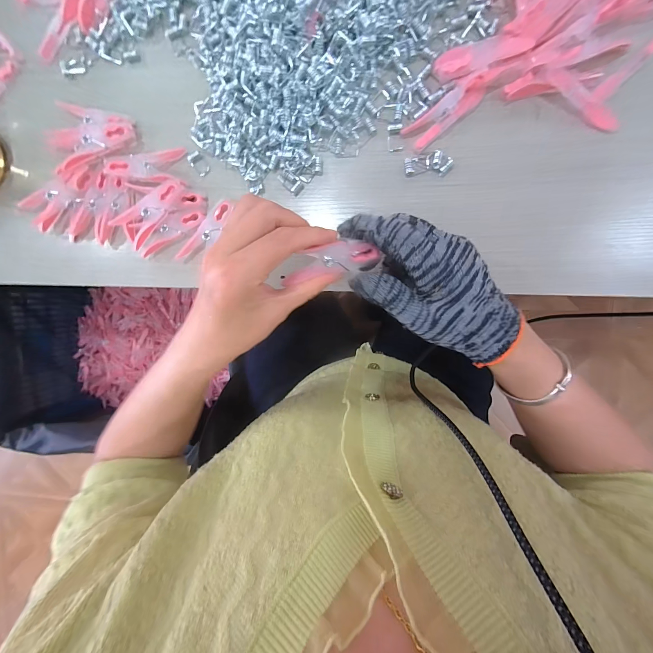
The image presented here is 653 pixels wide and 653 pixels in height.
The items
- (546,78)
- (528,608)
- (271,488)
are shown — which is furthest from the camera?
(546,78)

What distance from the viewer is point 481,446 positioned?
21.5cm

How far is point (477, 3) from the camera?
9.93 inches

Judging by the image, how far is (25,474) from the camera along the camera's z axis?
4.163ft

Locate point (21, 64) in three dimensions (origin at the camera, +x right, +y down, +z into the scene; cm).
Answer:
(-31.6, -27.1, 30.1)

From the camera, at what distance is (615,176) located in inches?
16.12

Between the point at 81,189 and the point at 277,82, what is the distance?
227mm

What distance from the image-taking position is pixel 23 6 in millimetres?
290

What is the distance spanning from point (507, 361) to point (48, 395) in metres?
1.21

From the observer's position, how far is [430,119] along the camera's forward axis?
0.26 metres

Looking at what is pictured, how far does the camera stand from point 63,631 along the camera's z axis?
0.15 metres

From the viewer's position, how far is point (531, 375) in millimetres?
237

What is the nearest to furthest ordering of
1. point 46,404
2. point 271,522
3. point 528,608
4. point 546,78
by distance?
1. point 528,608
2. point 271,522
3. point 546,78
4. point 46,404

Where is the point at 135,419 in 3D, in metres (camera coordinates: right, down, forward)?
(-0.183, 0.089, 0.277)

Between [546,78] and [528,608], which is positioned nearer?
[528,608]

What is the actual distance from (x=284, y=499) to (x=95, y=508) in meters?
0.17

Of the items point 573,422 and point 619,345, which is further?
point 619,345

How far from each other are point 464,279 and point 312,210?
0.17 m

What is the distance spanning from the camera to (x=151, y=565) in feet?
0.56

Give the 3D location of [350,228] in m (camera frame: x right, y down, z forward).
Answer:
(0.017, -0.071, 0.210)

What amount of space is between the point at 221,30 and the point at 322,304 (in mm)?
378

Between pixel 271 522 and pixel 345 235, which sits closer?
pixel 271 522

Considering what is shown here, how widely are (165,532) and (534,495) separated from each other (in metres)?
0.24
